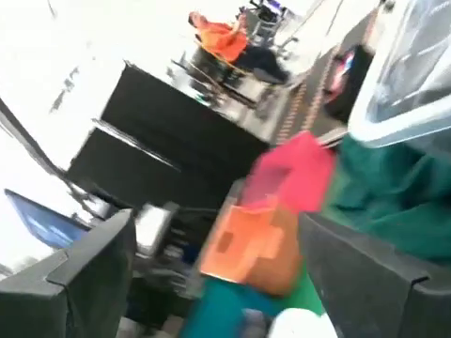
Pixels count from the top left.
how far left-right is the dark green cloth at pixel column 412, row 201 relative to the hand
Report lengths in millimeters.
right by 182

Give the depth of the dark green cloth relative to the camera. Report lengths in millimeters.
259

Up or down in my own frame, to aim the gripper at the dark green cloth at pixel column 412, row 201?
down

